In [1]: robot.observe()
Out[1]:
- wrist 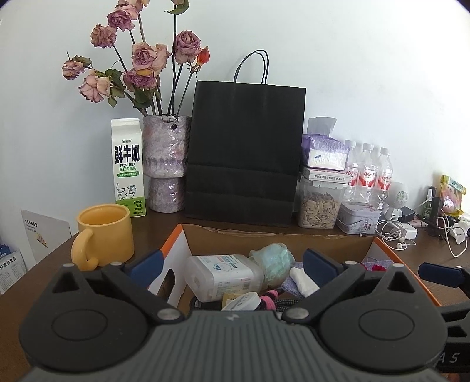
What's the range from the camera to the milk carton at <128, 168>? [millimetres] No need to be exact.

451 mm

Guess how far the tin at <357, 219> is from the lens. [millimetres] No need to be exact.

474 mm

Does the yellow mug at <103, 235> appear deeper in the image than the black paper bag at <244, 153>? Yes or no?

no

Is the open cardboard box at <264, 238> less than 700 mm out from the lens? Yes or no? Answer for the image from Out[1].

yes

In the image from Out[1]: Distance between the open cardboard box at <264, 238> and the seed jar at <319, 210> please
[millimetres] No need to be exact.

233 mm

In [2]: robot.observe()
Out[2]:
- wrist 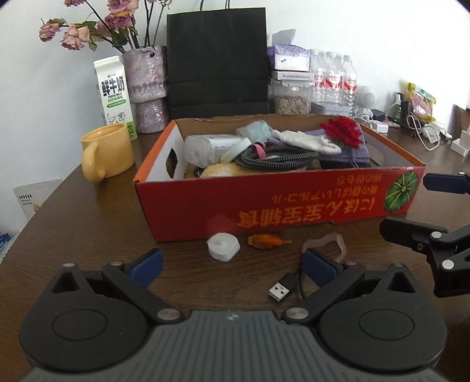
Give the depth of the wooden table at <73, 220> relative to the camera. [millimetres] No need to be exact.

247 mm

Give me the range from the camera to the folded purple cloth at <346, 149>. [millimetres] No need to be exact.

252 mm

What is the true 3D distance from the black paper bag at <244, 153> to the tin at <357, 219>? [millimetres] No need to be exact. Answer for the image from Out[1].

317 mm

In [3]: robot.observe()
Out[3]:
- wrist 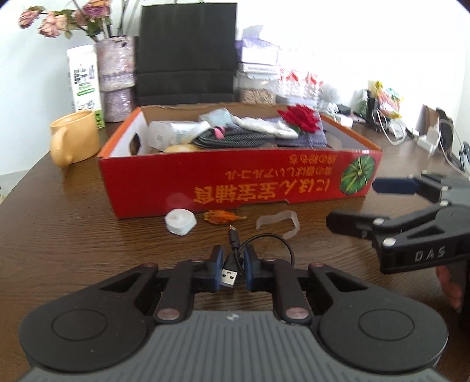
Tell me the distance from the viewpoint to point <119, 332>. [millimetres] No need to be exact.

46 mm

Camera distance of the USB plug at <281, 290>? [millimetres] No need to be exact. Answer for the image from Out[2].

155 mm

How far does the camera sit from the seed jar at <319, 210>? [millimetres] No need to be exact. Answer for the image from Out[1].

492 mm

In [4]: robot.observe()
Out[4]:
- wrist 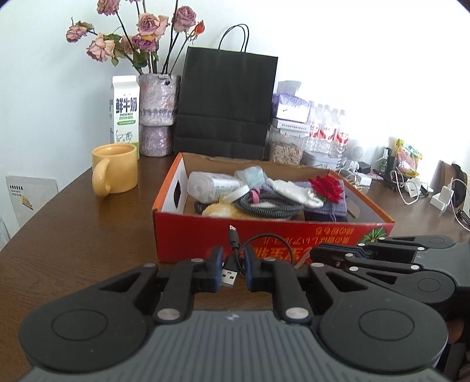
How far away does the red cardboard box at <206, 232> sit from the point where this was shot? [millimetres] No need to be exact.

225 mm

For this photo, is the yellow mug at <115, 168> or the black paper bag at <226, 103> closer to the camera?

the yellow mug

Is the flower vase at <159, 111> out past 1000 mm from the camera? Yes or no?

no

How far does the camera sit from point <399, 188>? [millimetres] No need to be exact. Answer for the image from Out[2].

201 mm

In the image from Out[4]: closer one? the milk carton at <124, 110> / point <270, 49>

the milk carton at <124, 110>

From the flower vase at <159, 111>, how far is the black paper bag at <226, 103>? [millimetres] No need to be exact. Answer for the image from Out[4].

185 mm

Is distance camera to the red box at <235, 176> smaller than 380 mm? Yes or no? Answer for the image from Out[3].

yes

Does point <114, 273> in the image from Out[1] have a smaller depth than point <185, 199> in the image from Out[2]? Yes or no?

yes

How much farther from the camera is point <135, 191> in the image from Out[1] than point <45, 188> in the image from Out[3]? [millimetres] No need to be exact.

226 mm

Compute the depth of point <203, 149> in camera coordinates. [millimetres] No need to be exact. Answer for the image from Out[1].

488 mm

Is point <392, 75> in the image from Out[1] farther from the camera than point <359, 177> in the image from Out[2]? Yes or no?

yes

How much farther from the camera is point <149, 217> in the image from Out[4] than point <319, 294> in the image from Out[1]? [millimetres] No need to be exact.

258 mm

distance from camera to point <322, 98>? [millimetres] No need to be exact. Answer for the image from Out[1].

525 mm

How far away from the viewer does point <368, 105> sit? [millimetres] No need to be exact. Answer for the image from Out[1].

515 mm

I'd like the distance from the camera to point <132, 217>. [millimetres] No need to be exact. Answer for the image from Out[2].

250 mm

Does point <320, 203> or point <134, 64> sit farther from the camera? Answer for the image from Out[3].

point <134, 64>

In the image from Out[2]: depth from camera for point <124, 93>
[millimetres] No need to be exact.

454 mm

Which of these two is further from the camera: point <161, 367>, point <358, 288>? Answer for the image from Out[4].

point <358, 288>

